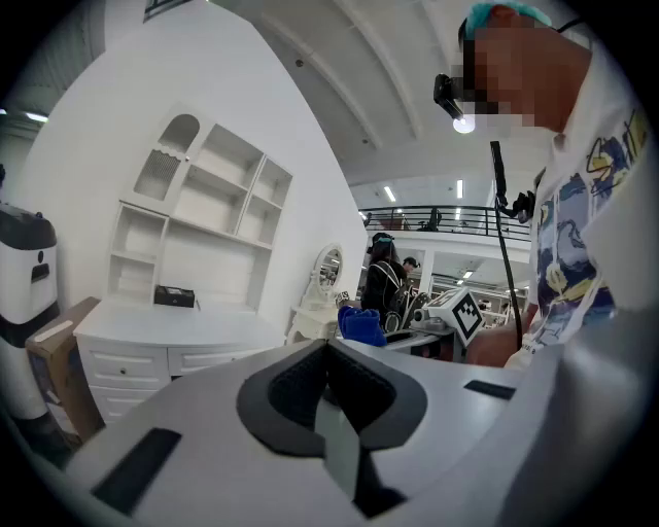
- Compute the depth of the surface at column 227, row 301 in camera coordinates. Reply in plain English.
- The surface at column 227, row 301 sits about 109.4 cm away.
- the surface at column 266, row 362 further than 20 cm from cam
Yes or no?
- no
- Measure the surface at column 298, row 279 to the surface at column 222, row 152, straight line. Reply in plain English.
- The distance is about 134.5 cm.
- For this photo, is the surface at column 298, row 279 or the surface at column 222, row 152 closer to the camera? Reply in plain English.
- It looks like the surface at column 222, row 152 is nearer.
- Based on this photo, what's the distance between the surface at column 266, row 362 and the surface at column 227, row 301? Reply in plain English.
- Close to 130.1 cm.
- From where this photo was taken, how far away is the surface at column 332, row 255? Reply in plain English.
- Looks like 201.8 cm.
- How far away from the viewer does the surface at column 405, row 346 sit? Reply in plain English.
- The surface at column 405, row 346 sits about 17.7 cm away.
